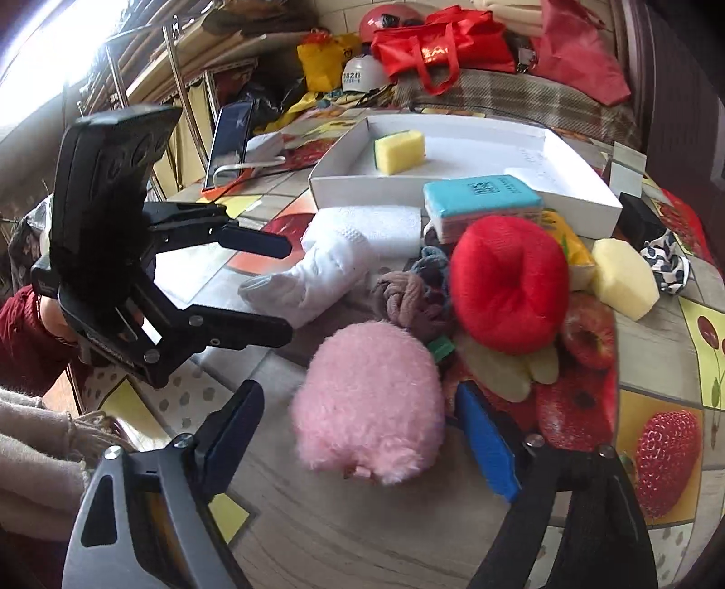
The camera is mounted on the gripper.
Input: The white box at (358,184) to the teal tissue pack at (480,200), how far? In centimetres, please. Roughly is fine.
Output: 11
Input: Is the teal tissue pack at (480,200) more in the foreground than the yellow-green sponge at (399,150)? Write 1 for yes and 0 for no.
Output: 1
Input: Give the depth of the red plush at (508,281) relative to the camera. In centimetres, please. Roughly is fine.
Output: 11
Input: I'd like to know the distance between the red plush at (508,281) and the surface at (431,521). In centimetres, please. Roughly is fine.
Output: 11
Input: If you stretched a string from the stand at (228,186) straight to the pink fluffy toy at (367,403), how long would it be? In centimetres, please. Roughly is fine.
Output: 36
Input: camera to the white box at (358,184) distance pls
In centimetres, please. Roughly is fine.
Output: 21
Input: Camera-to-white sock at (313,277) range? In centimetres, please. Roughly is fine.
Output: 15
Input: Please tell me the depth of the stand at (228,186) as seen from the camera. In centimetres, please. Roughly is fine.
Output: 33
